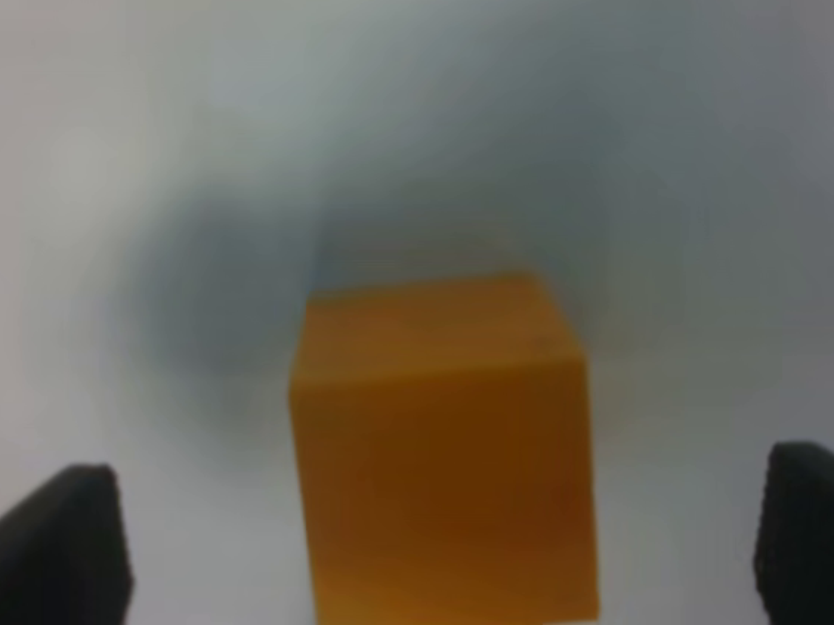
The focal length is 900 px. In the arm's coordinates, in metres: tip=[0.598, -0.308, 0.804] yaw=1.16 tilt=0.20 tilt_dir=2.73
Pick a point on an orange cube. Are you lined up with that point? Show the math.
Orange cube: pixel (441, 448)
Spot straight below the gripper: (422, 491)
Offset right in the picture: about 0.003 m
Offset up in the picture: about 0.006 m
Picture right, in the arm's axes = (cos(yaw), sin(yaw)) = (cos(1.16), sin(1.16)) = (0.399, 0.917)
Picture up, in the arm's axes = (-sin(yaw), cos(yaw)) = (-0.917, 0.399)
Move = offset right * picture right + offset up * picture up = 0.003 * (0.399, 0.917) + 0.006 * (-0.917, 0.399) = (-0.004, 0.005) m
Goal = tip + move = (0.598, -0.308) + (-0.004, 0.005) = (0.594, -0.303) m
Length of the move = sqrt((-0.004)^2 + 0.005^2) = 0.006 m
Lined up (within 0.02 m)? 0.006 < 0.02, so yes
